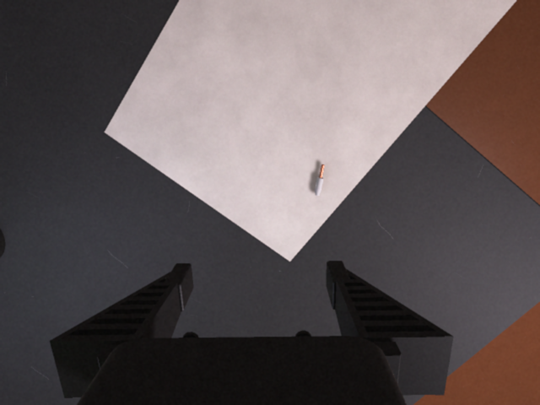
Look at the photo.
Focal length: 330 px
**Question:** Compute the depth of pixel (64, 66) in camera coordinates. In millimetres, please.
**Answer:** 409 mm

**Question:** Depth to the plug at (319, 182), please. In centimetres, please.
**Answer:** 43.3 cm

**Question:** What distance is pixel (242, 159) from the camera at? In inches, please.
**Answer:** 17.2 in

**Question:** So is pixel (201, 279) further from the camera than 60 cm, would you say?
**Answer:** no

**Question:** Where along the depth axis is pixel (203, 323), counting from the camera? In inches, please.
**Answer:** 20.5 in

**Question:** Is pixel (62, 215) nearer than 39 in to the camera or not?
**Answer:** yes

